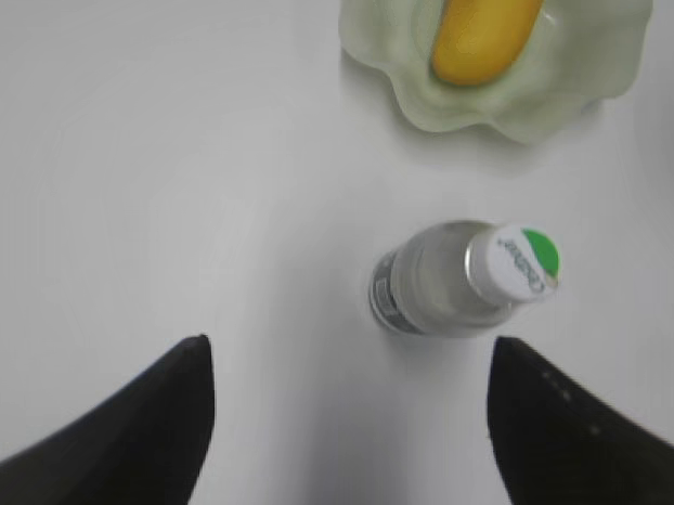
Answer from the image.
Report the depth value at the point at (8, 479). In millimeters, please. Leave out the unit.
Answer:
68
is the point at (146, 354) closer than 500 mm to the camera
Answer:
yes
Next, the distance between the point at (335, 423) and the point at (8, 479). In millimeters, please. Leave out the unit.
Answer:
288
